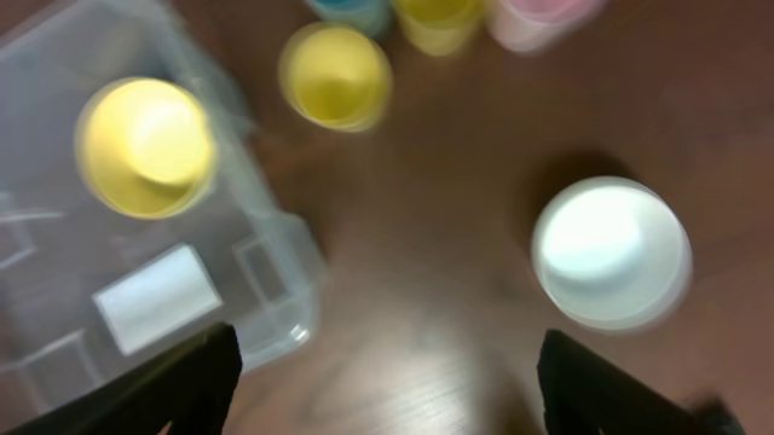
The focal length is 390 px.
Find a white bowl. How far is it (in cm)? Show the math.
Location: (611, 247)
Edges: (576, 184), (646, 324)
Span in pixels = √((646 - 576)² + (324 - 184)²) = 157 px
Actual span ≈ 13.2 cm
Depth = focal length × actual span / span in pixels = 390 × 13.2 / 157 = 32.8 cm
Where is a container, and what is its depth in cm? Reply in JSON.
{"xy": [119, 282], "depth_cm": 40.7}
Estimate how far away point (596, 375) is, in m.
0.071
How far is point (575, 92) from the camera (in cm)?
36.1
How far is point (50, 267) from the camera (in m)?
0.412
